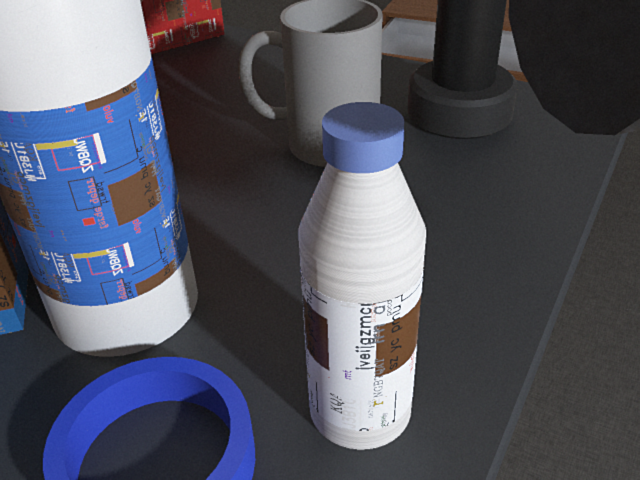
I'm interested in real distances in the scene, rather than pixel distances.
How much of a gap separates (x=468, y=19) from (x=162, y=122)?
275 mm

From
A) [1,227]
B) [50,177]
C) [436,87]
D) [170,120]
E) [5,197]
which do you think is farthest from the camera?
[170,120]

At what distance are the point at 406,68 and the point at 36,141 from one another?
0.440 meters

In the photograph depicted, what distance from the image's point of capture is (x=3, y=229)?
0.402 m

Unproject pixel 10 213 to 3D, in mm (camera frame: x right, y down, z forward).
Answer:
(-154, -13, 337)

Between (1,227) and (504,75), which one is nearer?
(1,227)

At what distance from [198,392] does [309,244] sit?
126 mm

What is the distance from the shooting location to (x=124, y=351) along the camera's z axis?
1.257 feet

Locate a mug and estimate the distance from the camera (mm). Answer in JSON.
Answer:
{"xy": [319, 66], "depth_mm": 478}

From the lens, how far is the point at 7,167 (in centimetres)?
31.0

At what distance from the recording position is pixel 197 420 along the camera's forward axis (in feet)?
1.144

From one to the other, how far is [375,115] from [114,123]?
0.126 meters

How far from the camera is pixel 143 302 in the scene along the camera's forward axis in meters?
0.368

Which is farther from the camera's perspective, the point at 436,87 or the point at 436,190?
the point at 436,87

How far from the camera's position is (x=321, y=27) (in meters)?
0.531

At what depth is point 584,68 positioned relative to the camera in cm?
17.3

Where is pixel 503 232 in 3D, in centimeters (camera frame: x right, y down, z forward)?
(12.4, -0.5, 46.0)

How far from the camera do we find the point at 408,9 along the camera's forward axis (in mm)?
1936
